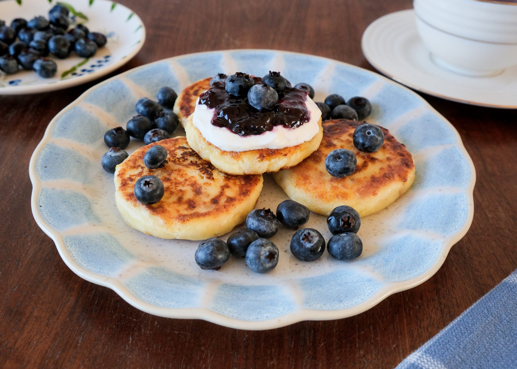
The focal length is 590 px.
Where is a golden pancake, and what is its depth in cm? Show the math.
Position in the image: (185, 194)
Edges: (114, 186), (255, 203)
Size in pixels = sqrt((255 - 114)^2 + (203 - 186)^2) = 142 px
Real size ≈ 6.9 cm
Depth = focal length * real size / size in pixels = 590 * 6.9 / 142 = 28.7 cm
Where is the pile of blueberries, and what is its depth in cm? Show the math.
Position in the image: (300, 240)
Edges: (196, 251), (359, 228)
Size in pixels = sqrt((359 - 196)^2 + (251 - 228)^2) = 165 px
Real size ≈ 7.6 cm
Depth = focal length * real size / size in pixels = 590 * 7.6 / 165 = 27.2 cm
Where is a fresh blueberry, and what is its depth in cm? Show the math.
Position in the image: (262, 223)
Edges: (248, 214), (277, 230)
Size in pixels = sqrt((277 - 248)^2 + (230 - 214)^2) = 33 px
Real size ≈ 1.6 cm
Depth = focal length * real size / size in pixels = 590 * 1.6 / 33 = 28.6 cm
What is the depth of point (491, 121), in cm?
38.9
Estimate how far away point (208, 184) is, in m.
0.297
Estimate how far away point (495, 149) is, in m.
0.364
